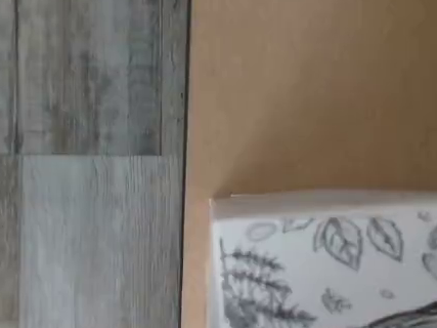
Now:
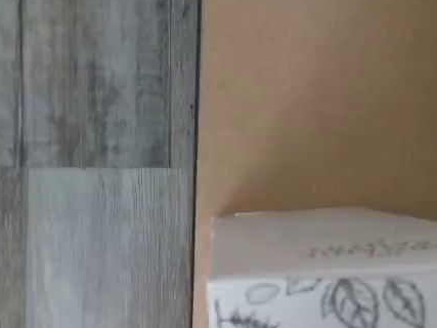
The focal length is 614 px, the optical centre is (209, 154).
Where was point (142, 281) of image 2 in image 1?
[134, 265]
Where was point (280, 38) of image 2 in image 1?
[267, 27]
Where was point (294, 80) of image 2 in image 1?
[280, 67]
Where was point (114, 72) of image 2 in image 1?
[106, 63]
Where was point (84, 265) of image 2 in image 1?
[77, 250]
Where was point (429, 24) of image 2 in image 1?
[408, 14]
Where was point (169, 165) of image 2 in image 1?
[160, 152]
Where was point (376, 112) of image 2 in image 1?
[357, 97]
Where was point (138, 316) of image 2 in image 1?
[130, 299]
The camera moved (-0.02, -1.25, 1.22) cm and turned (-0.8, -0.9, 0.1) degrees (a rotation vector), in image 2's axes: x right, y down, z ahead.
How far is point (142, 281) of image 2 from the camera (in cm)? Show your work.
Same point in image 1: (134, 265)
Lens distortion: small
Without the rotation = (134, 265) rotated by (0.8, 0.9, -0.1) degrees = (144, 256)
Parallax in y = 256 - 281 = -25 px
Pixels from centre = 256 - 154 = 102 px
Depth = (focal length * move down - pixels from centre * move ahead) / parallax = (614 * (-1.25) - 102 * 1.22) / (-25) = (-767.5 - 124.44) / (-25) = -891.94 / (-25) = 35.7 cm
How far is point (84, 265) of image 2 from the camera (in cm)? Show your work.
Same point in image 1: (77, 250)
Lens distortion: small
Without the rotation = (77, 250) rotated by (0.8, 0.9, -0.1) degrees = (87, 241)
Parallax in y = 241 - 265 = -24 px
Pixels from centre = 241 - 154 = 87 px
Depth = (focal length * move down - pixels from centre * move ahead) / parallax = (614 * (-1.25) - 87 * 1.22) / (-24) = (-767.5 - 106.14) / (-24) = -873.64 / (-24) = 36.4 cm
